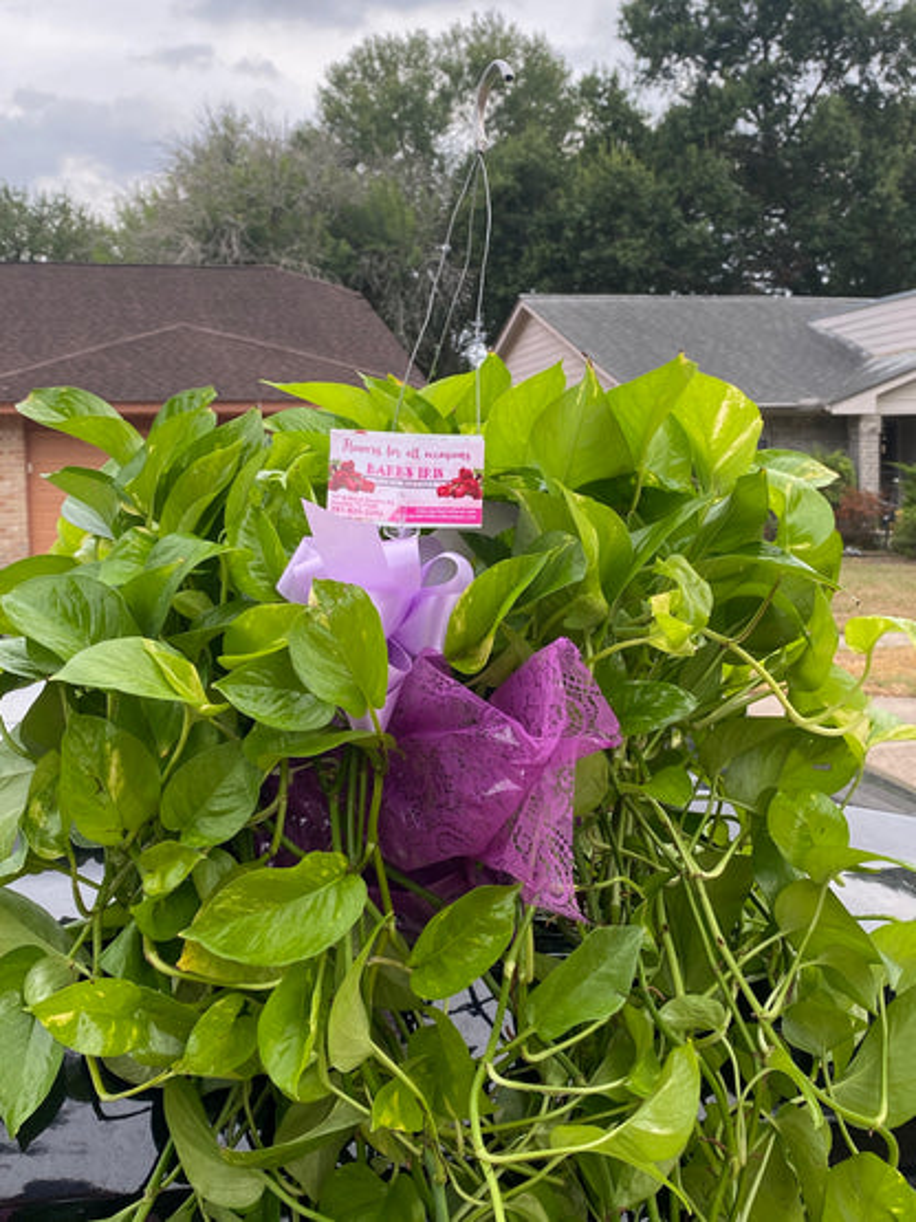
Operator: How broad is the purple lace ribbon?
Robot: 134 mm
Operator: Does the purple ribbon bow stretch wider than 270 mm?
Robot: No
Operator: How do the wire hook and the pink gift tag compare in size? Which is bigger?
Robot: The pink gift tag
